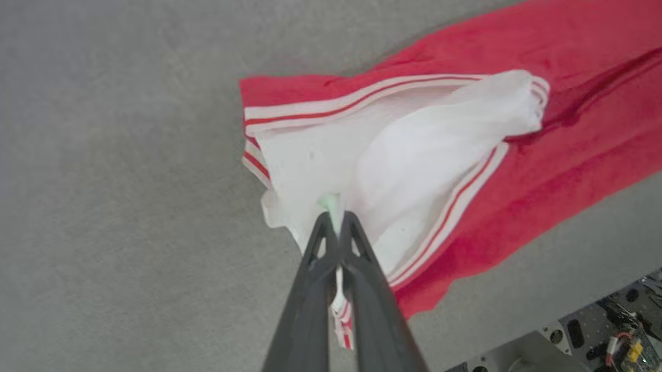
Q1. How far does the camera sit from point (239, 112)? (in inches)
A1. Approx. 8.3 inches

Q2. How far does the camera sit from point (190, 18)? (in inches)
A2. Approx. 8.2 inches

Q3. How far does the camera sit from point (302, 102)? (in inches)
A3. Approx. 7.0 inches

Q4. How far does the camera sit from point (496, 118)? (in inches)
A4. Approx. 7.3 inches

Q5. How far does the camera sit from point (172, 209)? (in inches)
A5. Approx. 8.7 inches

